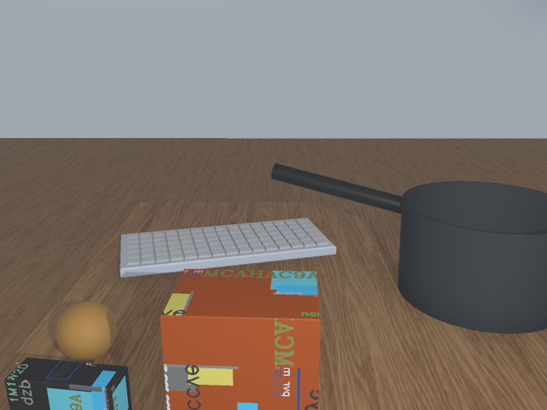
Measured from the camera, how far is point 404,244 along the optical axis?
627 mm

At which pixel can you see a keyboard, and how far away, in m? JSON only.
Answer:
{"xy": [221, 247], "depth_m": 0.749}

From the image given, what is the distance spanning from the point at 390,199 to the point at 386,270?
119mm

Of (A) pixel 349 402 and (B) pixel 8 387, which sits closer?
(B) pixel 8 387

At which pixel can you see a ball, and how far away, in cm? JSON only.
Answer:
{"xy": [86, 331], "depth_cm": 49.1}

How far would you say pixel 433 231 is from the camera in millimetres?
570

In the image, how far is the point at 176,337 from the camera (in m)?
0.30

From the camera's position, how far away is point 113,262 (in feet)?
2.42

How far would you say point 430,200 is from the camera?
0.71m

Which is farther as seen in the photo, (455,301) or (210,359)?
(455,301)

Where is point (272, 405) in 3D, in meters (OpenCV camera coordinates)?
(-0.001, 0.120, 0.316)

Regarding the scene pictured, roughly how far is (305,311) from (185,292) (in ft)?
0.25

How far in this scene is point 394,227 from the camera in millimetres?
874

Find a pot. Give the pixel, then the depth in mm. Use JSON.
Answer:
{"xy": [459, 257], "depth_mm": 554}

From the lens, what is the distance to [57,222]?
2.76 m

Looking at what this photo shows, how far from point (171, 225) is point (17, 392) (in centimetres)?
54.2

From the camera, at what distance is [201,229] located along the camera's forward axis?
0.81 m

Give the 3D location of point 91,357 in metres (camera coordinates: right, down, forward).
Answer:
(-0.174, 0.145, 0.502)

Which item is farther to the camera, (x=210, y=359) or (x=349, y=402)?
(x=349, y=402)

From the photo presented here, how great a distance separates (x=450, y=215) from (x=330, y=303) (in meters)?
0.23
